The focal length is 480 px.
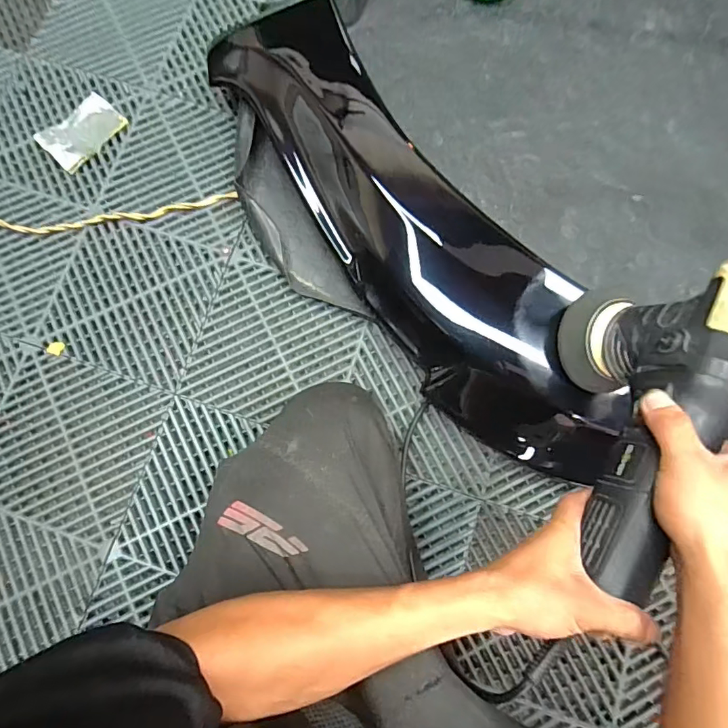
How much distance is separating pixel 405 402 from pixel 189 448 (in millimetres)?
273

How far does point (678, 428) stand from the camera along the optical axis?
356 mm

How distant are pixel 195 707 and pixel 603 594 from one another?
0.914 feet

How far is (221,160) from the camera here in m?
0.671

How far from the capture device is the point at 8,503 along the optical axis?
1.704 ft

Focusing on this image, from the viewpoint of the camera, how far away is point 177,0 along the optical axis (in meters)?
0.724

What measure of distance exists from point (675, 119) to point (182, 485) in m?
0.831

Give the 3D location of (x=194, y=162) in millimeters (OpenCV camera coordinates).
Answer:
(-239, -277, 664)

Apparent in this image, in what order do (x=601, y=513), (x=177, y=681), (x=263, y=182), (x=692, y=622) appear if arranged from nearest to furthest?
(x=177, y=681), (x=692, y=622), (x=601, y=513), (x=263, y=182)

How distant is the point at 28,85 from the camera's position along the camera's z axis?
66.4 cm

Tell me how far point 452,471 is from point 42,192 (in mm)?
662

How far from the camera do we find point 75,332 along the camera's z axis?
582 mm

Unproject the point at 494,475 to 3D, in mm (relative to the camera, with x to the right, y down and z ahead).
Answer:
(154, 139, 599)

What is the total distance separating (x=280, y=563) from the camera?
1.351 ft

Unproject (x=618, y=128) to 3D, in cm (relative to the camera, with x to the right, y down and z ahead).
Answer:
(34.5, -32.2, 74.1)

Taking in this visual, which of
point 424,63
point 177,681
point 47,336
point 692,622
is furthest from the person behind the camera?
point 424,63

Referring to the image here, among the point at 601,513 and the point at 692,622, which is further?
the point at 601,513

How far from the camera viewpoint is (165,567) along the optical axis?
519 millimetres

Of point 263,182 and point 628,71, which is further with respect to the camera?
point 628,71

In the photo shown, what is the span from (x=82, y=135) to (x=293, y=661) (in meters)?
0.711

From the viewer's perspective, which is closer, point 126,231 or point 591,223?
point 126,231

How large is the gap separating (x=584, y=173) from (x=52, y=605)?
87.0 centimetres

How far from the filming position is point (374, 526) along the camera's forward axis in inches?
16.76
